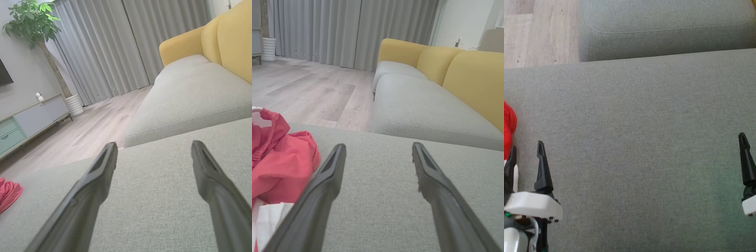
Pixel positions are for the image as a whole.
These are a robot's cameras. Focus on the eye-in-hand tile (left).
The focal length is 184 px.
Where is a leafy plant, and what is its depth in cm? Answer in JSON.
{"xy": [32, 17], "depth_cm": 275.1}
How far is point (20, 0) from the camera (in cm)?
306.8
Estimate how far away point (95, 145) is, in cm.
171.0
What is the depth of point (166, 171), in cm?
33.0
